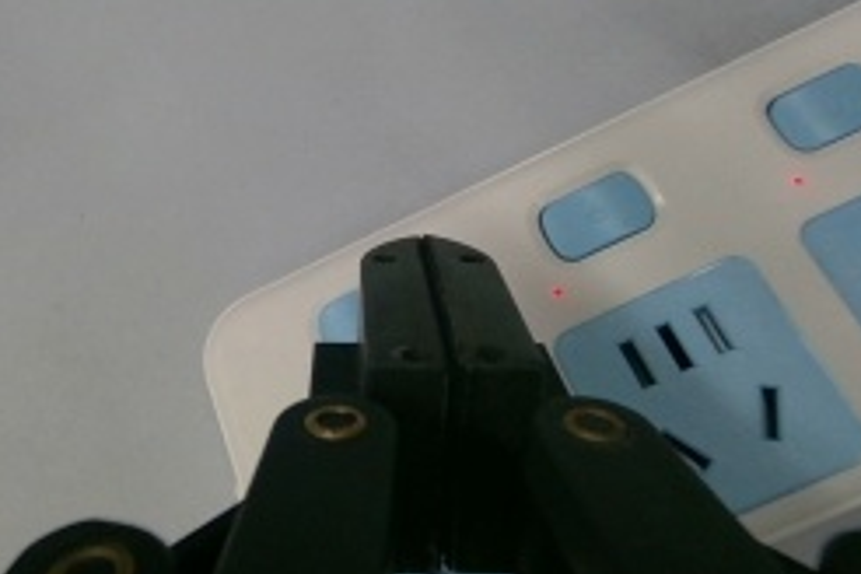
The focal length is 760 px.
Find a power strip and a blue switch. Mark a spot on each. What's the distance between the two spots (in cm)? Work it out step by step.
Power strip: at (782, 250), depth: about 11.8 cm
Blue switch: at (841, 103), depth: about 12.4 cm
Gap across the image: about 2.8 cm
Depth gap = 12.4 - 11.8 = 0.6 cm
Distance = sqrt(gap across the image^2 + depth gap^2) = sqrt(2.8^2 + 0.6^2) = 2.9 cm
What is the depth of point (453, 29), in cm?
18.4
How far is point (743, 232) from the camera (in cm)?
12.1
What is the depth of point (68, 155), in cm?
20.4
